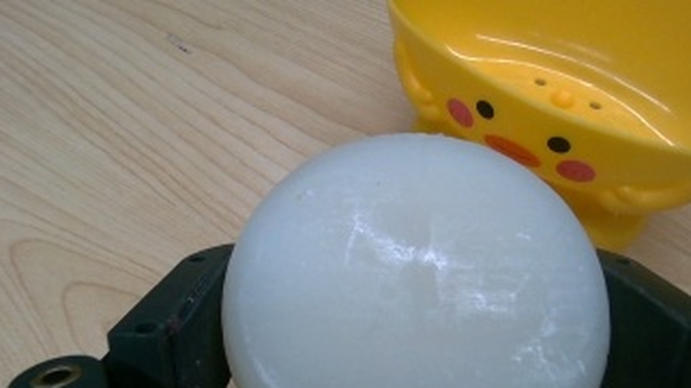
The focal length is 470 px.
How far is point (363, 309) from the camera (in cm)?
6.9
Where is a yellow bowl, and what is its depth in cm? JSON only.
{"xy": [647, 99], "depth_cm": 15.5}
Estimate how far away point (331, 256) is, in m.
0.072
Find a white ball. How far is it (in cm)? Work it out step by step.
Position in the image: (417, 301)
Opposite edges: (224, 321), (606, 321)
Size in pixels = 606 − 224 = 382 px
True size ≈ 6.1 cm
Depth = focal length × true size / size in pixels = 470 × 6.1 / 382 = 7.5 cm
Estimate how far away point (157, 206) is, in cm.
16.9
